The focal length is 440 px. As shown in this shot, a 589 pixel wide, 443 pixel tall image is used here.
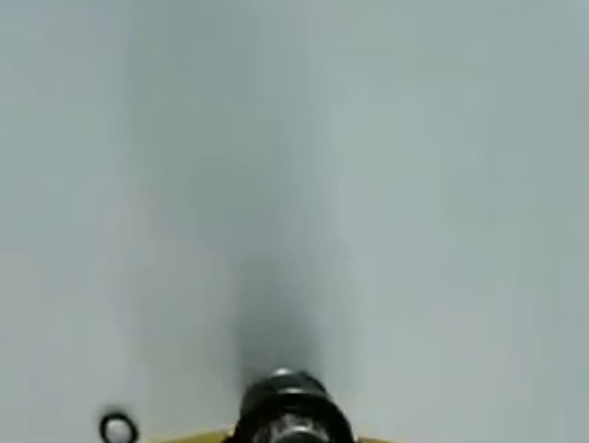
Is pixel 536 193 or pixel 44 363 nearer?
pixel 44 363

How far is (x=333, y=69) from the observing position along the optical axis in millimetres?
207

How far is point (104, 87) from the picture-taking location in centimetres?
19.8

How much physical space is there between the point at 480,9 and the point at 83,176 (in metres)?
0.24

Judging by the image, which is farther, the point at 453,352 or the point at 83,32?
the point at 83,32

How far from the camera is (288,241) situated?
185mm

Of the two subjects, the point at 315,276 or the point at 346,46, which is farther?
the point at 346,46

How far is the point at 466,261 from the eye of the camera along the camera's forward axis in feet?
0.62

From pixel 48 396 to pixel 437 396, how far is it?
172mm

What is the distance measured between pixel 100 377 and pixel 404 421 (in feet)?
0.43

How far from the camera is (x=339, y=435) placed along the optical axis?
0.12m

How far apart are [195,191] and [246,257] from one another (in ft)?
0.12

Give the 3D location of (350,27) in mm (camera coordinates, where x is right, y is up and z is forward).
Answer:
(30, 101, 214)

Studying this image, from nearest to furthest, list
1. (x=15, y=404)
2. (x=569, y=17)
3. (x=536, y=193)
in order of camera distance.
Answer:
(x=15, y=404) → (x=536, y=193) → (x=569, y=17)

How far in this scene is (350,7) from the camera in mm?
217

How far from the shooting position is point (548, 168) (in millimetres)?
203

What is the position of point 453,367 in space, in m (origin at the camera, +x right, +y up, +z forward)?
(0.070, -0.063, 0.176)

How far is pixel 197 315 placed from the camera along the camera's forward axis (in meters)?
0.17

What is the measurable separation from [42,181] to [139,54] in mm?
80

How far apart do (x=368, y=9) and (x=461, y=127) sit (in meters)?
0.08

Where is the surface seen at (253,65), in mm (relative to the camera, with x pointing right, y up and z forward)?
(-19, 76, 205)

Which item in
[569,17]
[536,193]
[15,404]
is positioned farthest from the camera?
[569,17]

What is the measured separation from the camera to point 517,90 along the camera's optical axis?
213mm
